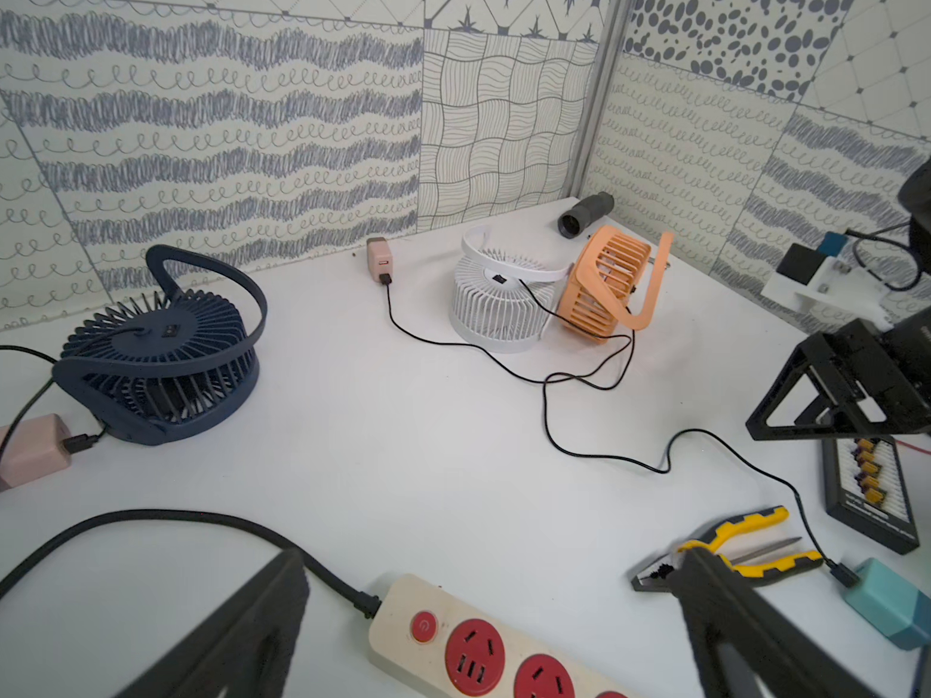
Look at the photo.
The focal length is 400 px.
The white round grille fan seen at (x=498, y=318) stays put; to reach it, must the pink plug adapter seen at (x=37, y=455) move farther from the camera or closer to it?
Farther
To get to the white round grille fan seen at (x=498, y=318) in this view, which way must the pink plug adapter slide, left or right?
Right
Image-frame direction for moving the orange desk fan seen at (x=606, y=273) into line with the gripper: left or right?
Left
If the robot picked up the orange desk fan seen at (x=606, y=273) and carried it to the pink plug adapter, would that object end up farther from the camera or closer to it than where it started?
Closer
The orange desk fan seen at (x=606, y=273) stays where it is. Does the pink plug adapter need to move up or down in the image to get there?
Up
